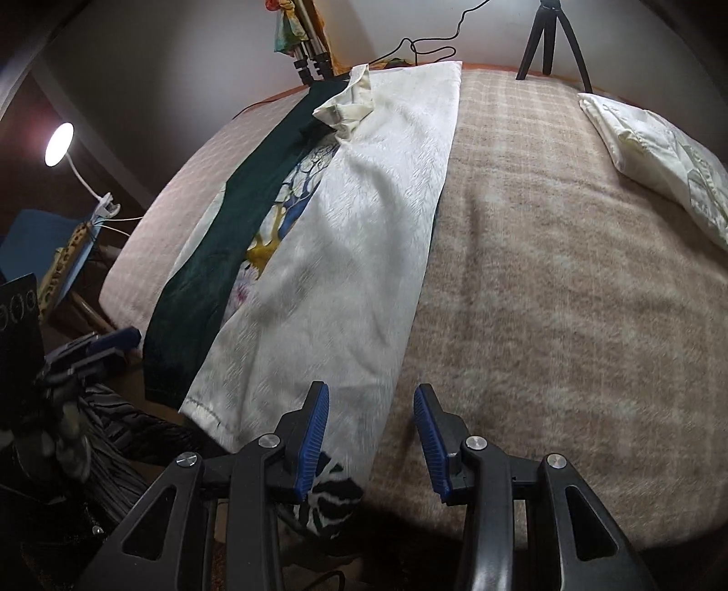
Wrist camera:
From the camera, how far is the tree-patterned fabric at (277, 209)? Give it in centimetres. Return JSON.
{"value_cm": 22.9}
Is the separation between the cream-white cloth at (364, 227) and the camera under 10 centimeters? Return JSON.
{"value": false}
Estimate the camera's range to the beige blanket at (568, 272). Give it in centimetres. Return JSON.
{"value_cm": 13.3}
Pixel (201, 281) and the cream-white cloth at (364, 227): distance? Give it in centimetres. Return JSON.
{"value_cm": 15.7}
